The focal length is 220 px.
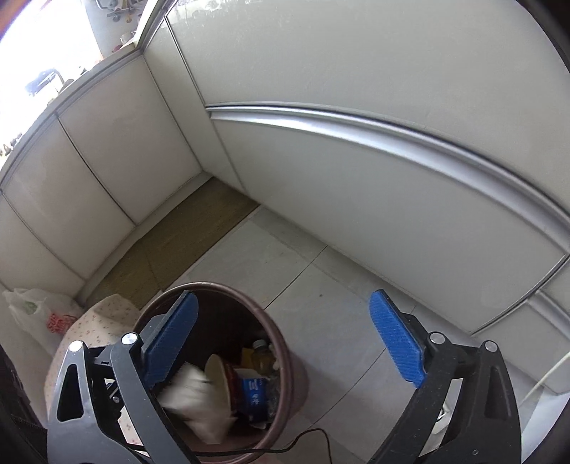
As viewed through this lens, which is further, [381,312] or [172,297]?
[172,297]

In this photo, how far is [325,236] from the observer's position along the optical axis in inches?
19.12

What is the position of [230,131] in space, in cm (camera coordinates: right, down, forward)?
(-12.8, -24.0, 46.8)

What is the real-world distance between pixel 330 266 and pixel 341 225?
19.9cm

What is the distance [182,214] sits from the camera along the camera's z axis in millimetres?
904

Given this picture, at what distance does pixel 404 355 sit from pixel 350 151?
24.3 centimetres

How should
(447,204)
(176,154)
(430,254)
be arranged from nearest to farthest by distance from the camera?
1. (447,204)
2. (430,254)
3. (176,154)

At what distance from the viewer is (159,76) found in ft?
1.764

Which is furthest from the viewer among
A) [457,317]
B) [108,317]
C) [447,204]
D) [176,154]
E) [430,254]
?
[176,154]

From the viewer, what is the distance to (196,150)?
0.818 metres

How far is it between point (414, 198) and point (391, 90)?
0.126 meters

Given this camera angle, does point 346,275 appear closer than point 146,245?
Yes

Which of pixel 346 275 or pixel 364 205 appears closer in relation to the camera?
pixel 364 205

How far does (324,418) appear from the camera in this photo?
0.332 metres

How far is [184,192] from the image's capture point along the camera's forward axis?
0.947 m

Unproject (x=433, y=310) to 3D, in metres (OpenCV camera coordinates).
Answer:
(0.282, 0.147, 0.329)

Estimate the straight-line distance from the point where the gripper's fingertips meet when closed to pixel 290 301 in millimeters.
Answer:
429

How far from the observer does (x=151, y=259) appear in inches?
30.80

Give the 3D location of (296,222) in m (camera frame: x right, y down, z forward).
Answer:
(0.029, -0.027, 0.563)

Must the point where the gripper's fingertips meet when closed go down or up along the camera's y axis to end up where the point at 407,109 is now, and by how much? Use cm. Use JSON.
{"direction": "up", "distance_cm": 15.1}

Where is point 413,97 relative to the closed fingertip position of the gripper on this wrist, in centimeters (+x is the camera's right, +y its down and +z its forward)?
(11.3, -15.6, 1.3)

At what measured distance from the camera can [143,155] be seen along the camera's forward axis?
71.6cm

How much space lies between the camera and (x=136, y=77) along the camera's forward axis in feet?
1.735

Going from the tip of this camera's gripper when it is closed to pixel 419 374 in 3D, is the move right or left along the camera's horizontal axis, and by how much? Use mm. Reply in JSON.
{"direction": "right", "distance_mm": 46}

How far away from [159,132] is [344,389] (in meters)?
1.036

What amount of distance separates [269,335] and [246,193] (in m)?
0.559

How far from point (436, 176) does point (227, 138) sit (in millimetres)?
486
